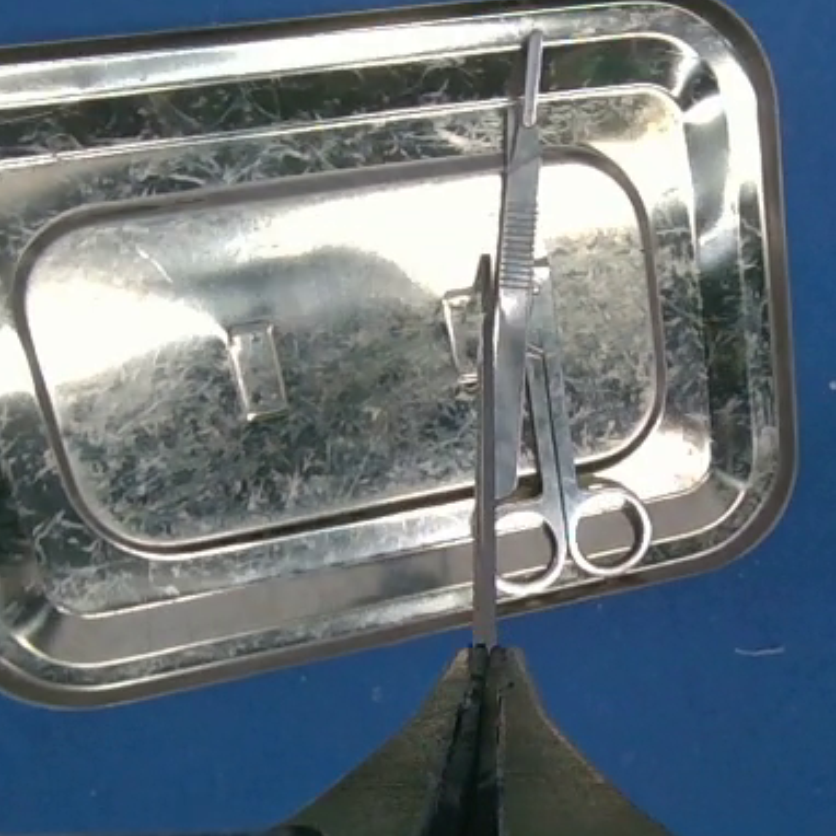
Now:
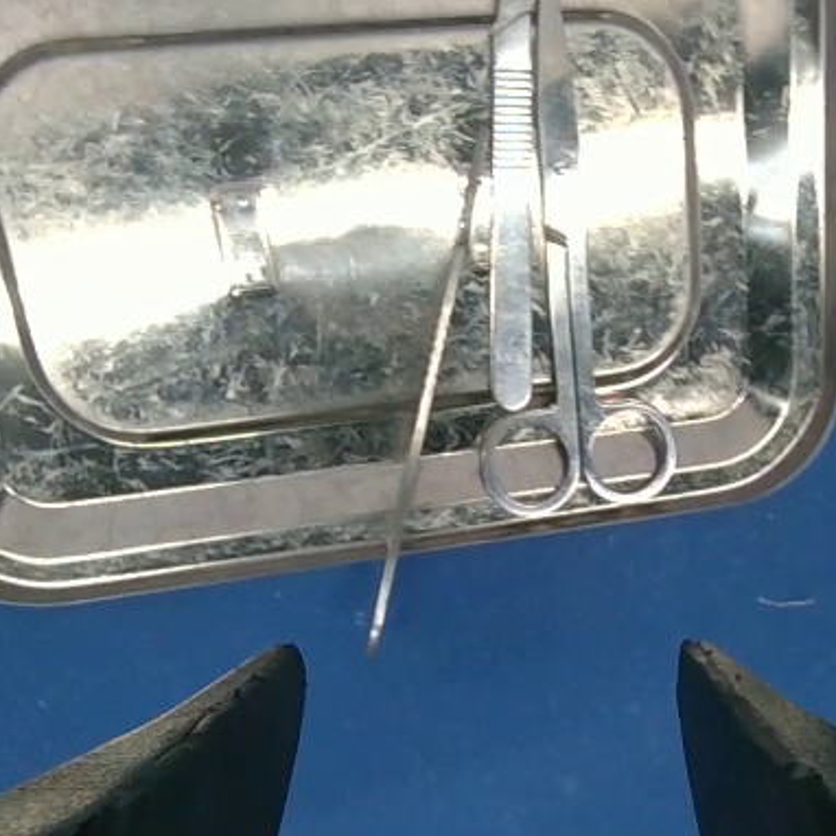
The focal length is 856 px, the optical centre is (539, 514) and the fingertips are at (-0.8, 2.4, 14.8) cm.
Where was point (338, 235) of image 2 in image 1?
[340, 361]
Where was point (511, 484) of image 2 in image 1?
[505, 566]
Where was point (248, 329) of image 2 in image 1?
[264, 448]
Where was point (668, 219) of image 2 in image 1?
[633, 324]
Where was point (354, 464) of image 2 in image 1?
[366, 559]
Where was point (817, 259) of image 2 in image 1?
[768, 348]
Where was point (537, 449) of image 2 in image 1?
[527, 533]
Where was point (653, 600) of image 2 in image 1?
[640, 659]
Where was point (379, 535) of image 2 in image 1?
[391, 620]
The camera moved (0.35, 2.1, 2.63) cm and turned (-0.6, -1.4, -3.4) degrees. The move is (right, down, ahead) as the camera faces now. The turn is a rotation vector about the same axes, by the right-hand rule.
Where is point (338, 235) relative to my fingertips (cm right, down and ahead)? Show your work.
Same point in image 1: (340, 361)
Lens distortion: small
With the camera's turn undone = (340, 361) rotated by (0.6, 1.4, 3.4) degrees = (371, 342)
Disparity in y = 342 - 235 = 107 px
Pixels from centre = 342 - 514 = -172 px
Depth = (focal length * move down - pixels from centre * move ahead) / disparity = (856 * 2.1 - (-172) * 2.63) / 107 = (1797.6 - (-452.36)) / 107 = 2249.96 / 107 = 21.0 cm
Right of the camera = (x - centre x) * depth / focal length = (338 - 539) * 21.0 / 856 = -4.9 cm
Down from the camera = (y - centre y) * depth / focal length = (235 - 514) * 21.0 / 856 = -6.8 cm
From the fingertips = (right, down, depth) - fingertips = (-4.9, -6.8, 21.0) - (-0.8, 2.4, 14.8) = (-4.1, -9.2, 6.2) cm
Between the fingers? no
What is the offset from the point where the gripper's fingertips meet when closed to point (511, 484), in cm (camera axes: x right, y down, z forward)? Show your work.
Same point in image 1: (505, 566)
Lens distortion: small
With the camera's turn undone = (505, 566) rotated by (0.6, 1.4, 3.4) degrees = (523, 555)
Disparity in y = 555 - 484 = 71 px
Pixels from centre = 555 - 514 = 41 px
Depth = (focal length * move down - pixels from centre * move ahead) / disparity = (856 * 2.1 - 41 * 2.63) / 71 = (1797.6 - 107.83) / 71 = 1689.77 / 71 = 23.8 cm
Right of the camera = (x - centre x) * depth / focal length = (511 - 539) * 23.8 / 856 = -0.8 cm
Down from the camera = (y - centre y) * depth / focal length = (484 - 514) * 23.8 / 856 = -0.8 cm
From the fingertips = (right, down, depth) - fingertips = (-0.8, -0.8, 23.8) - (-0.8, 2.4, 14.8) = (0.0, -3.2, 9.0) cm
Between the fingers? no
